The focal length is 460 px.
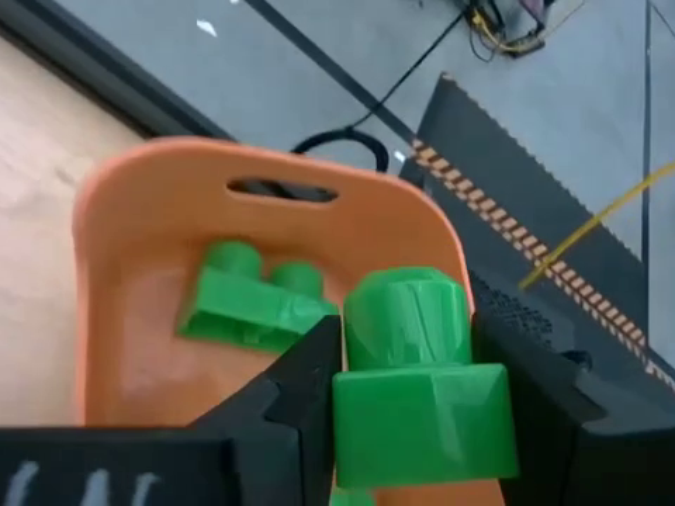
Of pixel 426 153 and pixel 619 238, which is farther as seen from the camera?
pixel 619 238

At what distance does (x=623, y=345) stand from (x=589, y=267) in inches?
15.05

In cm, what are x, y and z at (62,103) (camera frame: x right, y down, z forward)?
(-12.1, -6.6, 20.4)

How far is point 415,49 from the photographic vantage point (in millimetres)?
1863

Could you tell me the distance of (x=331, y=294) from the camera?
0.213 m

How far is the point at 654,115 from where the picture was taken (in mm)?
3228

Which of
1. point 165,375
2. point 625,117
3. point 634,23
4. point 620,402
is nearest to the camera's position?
point 620,402

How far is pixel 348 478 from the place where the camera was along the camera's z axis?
0.076 meters

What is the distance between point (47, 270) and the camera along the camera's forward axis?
0.594 ft

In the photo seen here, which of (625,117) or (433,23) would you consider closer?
(433,23)

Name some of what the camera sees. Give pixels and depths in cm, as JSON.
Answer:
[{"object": "orange bin", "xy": [117, 283], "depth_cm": 18.6}, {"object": "green block", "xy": [423, 380], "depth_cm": 7.7}]

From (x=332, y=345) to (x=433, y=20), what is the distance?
88.43 inches

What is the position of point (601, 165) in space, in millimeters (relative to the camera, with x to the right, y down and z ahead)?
(1487, -495, 2492)

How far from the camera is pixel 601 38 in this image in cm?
311.9

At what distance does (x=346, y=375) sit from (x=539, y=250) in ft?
6.505

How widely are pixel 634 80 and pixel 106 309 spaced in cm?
400.5

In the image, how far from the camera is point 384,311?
3.50 inches

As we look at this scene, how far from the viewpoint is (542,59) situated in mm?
2504
